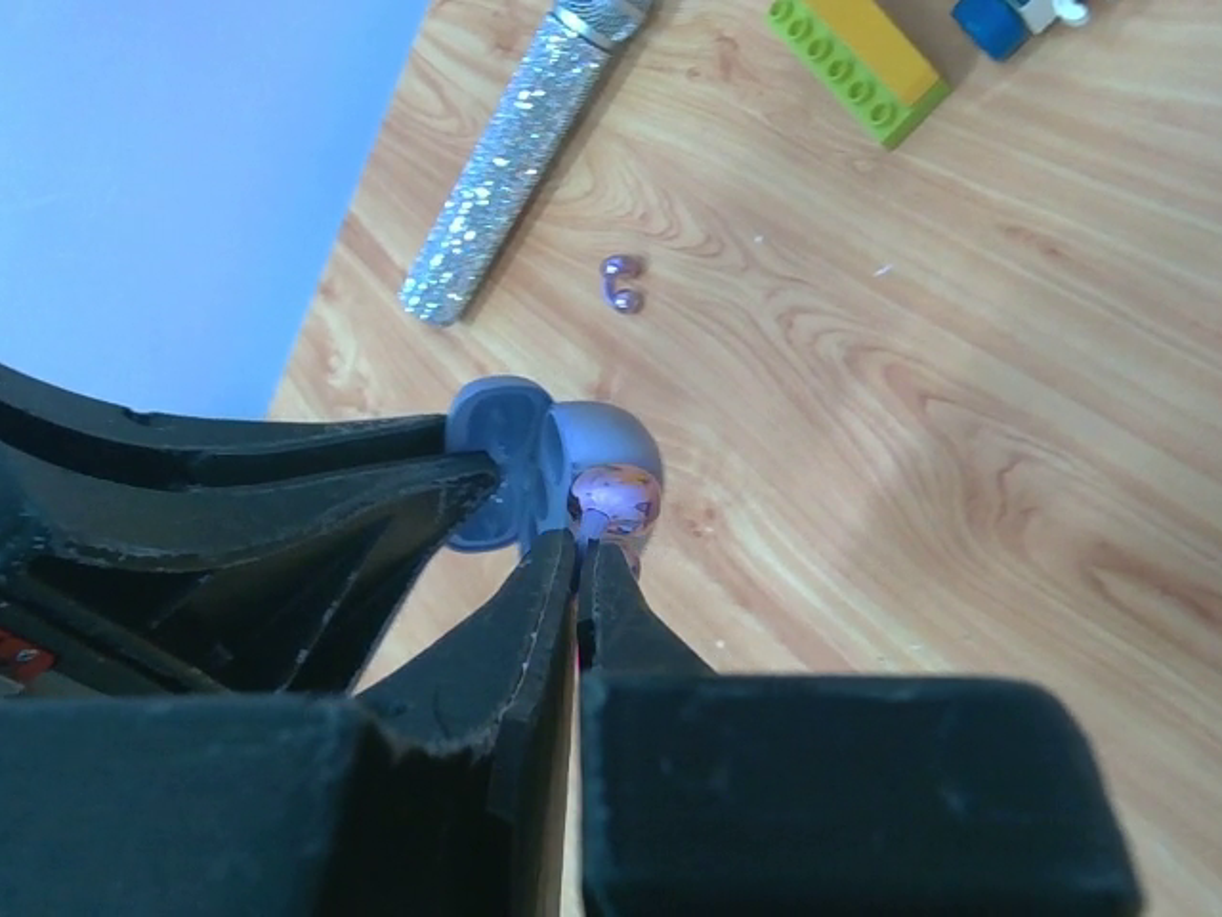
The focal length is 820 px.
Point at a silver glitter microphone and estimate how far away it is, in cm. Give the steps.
Position in the image: (579, 37)
Opposite edges: (485, 128), (548, 167)
Size in the image = sqrt((548 - 485)**2 + (167 - 128)**2) = 74 px
Actual size ~ 4.1 cm
Distance = focal length * actual size / size in the image = 820 * 4.1 / 74 = 45.4 cm
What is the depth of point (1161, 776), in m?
0.256
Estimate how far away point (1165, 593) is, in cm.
26.0
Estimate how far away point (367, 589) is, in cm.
19.3
